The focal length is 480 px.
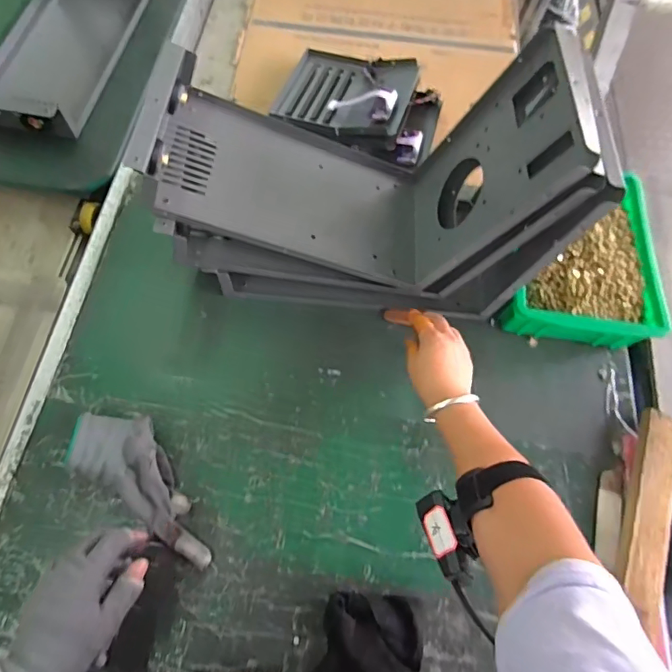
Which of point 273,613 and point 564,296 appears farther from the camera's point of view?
point 564,296

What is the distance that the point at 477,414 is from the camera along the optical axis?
465 mm

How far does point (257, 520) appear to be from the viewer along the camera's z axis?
1.724ft

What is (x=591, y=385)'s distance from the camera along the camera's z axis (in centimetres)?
61.6

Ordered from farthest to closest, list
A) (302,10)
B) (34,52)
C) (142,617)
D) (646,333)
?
(302,10) > (34,52) > (646,333) > (142,617)

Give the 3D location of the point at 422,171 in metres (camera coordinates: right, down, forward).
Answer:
(0.119, -0.229, 0.649)

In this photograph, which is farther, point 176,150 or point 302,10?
point 302,10

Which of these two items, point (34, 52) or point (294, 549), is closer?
point (294, 549)

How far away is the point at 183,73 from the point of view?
504mm

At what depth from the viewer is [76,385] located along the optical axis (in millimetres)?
554

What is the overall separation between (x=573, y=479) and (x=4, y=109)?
88.1 cm

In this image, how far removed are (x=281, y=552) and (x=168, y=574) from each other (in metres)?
0.114

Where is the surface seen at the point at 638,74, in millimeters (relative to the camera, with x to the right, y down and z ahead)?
(1192, -1037, 1863)

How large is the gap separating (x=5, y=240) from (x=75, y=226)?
0.135 m

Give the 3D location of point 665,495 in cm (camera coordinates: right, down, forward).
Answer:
(35.2, 16.9, 55.3)

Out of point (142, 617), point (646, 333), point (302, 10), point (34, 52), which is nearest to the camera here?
point (142, 617)

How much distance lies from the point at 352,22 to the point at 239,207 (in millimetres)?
587

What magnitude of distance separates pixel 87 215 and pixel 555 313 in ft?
2.078

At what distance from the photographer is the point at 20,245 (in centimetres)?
69.6

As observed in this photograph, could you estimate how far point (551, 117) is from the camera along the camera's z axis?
442mm

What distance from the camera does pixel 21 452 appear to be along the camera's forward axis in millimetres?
525

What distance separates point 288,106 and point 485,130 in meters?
0.350

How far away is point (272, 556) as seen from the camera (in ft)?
1.690
